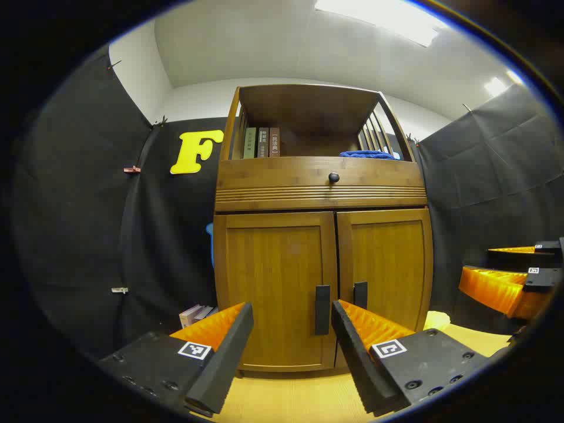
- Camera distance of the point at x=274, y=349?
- Approx. 35.6 cm.
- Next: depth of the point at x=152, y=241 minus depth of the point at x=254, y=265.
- Approx. 35.3 cm.
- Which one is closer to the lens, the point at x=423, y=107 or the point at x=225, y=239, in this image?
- The point at x=225, y=239.
